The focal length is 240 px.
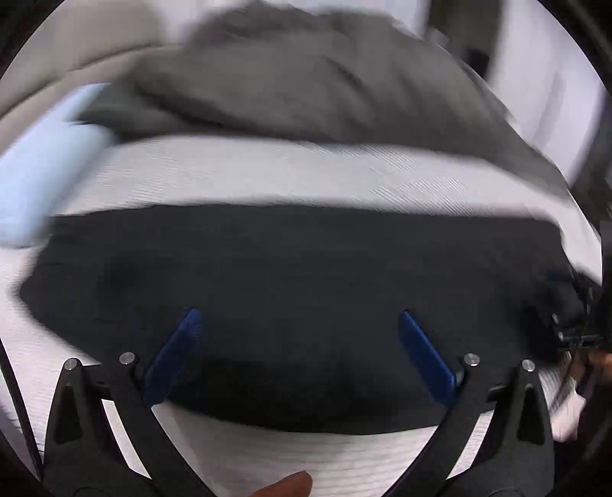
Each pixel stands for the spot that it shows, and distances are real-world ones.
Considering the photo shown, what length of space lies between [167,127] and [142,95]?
0.382 ft

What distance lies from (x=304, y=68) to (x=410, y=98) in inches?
9.59

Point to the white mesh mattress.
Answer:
[306,180]

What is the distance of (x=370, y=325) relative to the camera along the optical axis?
0.652 feet

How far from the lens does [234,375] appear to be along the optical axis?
168 millimetres

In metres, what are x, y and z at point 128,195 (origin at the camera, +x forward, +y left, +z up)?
(0.324, 0.299, 0.088)

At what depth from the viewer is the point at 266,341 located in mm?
189

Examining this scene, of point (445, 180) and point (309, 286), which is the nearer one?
point (309, 286)

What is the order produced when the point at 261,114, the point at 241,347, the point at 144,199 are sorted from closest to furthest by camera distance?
the point at 241,347
the point at 144,199
the point at 261,114

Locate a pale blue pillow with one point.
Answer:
[42, 168]

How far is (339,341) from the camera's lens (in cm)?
19.1

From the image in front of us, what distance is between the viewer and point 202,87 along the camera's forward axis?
400mm

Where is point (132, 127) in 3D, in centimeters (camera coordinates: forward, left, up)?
(42.6, 42.5, 29.7)

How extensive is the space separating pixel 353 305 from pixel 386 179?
27.4cm

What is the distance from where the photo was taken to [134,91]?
381 mm

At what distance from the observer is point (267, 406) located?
0.506 ft

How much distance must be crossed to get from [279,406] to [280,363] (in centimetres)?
3.8

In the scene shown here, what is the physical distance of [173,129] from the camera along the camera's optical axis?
464mm

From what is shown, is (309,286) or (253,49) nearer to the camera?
(309,286)
